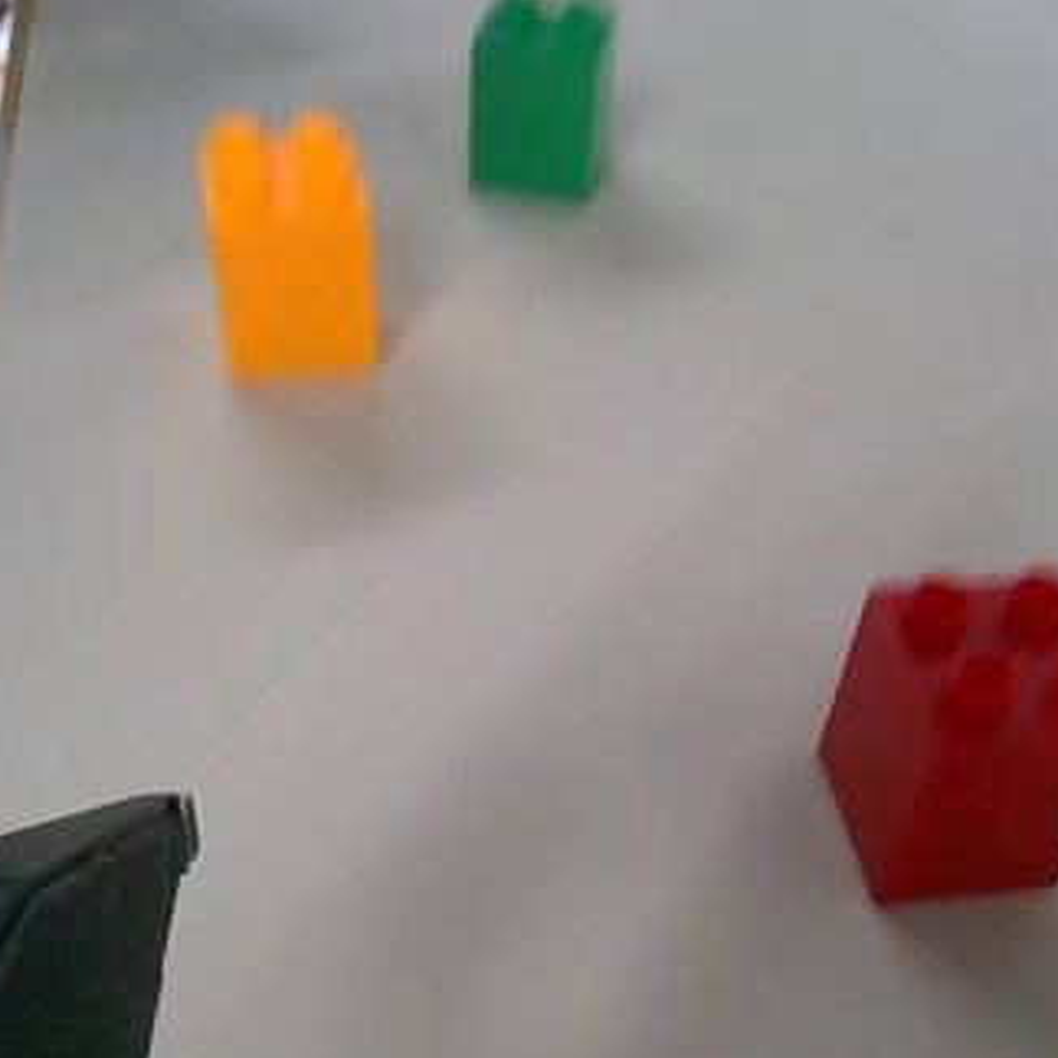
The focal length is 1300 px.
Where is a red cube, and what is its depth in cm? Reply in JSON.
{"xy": [977, 735], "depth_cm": 16.8}
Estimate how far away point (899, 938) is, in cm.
18.5
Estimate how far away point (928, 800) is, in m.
0.174
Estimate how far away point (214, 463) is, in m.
0.249
